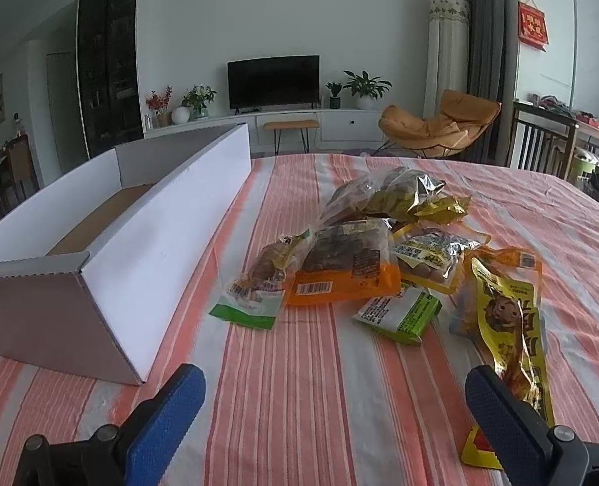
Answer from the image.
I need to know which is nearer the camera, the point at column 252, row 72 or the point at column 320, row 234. The point at column 320, row 234.
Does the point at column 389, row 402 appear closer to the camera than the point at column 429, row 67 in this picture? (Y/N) Y
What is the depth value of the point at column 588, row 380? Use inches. 5.5 in, roughly.
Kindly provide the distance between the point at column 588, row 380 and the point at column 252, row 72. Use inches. Approximately 120.7 in.
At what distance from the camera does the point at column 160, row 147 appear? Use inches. Its depth is about 21.9 in.
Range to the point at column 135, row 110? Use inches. Its depth is about 103.1 in.
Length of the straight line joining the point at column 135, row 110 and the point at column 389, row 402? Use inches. Close to 132.4 in.
